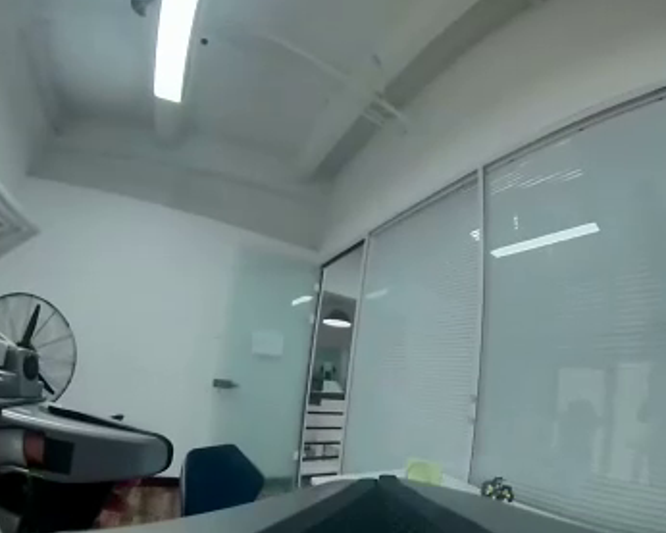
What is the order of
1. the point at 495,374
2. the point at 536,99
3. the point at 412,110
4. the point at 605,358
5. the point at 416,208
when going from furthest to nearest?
the point at 412,110
the point at 416,208
the point at 536,99
the point at 495,374
the point at 605,358

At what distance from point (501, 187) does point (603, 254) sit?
2.103 feet

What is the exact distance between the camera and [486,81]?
1638 millimetres

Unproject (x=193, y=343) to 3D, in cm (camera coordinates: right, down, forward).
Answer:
(-121.8, 61.8, 237.7)

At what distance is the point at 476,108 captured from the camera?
5.399ft

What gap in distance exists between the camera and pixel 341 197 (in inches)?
123.25

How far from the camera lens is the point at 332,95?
2542 millimetres

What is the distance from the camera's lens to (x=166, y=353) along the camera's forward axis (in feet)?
7.394

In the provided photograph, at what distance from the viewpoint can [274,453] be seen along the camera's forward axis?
235.9 cm

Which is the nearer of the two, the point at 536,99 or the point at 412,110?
the point at 536,99

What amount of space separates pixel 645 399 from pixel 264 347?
268.3 cm

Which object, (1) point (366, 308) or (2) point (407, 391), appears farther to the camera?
(1) point (366, 308)

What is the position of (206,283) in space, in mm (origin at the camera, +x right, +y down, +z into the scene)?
(-1134, 127, 2582)

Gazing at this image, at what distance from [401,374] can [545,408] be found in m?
0.850

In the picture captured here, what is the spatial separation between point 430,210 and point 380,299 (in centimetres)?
67.2

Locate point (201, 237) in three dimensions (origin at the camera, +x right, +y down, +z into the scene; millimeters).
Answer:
(-1215, -292, 2682)

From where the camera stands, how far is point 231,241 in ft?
9.200

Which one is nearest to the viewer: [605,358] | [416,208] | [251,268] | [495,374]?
[605,358]

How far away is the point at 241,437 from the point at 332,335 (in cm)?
126.6

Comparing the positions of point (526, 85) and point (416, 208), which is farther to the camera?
point (416, 208)

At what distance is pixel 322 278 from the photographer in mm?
3131

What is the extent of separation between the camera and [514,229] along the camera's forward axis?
45.87 inches

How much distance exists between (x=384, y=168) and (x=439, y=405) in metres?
1.969
